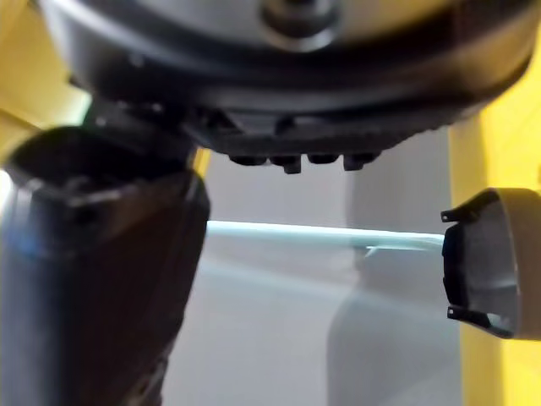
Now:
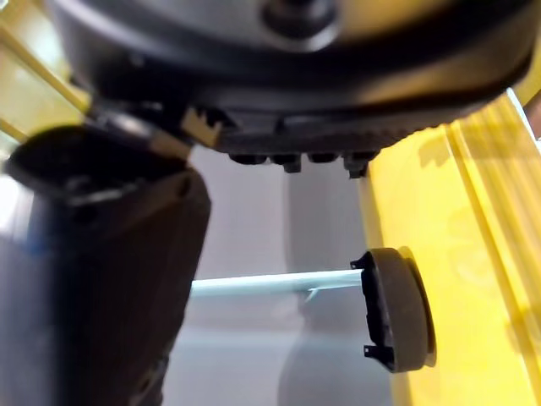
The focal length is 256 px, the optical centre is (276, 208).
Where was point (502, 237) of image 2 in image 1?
out of view
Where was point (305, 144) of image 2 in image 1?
on the gripper
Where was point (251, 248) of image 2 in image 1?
[307, 196]
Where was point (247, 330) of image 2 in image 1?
[297, 277]
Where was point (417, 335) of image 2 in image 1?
out of view
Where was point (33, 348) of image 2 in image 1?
moved
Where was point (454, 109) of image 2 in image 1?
on the gripper
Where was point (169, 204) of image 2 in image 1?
on the gripper
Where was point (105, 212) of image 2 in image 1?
on the gripper
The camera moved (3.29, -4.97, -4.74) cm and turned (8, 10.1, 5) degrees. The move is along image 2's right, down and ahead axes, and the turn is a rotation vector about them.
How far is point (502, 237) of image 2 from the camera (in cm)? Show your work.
Match in image 1: out of view, so can't triangulate
Depth ≈ 12.8 cm
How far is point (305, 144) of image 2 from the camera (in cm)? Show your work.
Match in image 1: it moves with the camera, so can't triangulate
Depth ≈ 7.1 cm
